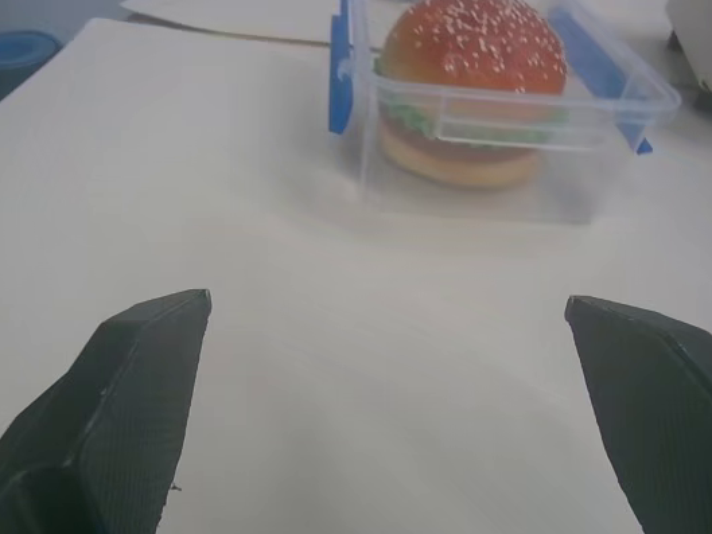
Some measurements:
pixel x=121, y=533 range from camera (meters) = 0.063
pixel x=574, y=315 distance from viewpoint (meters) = 0.100
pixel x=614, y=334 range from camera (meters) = 0.086
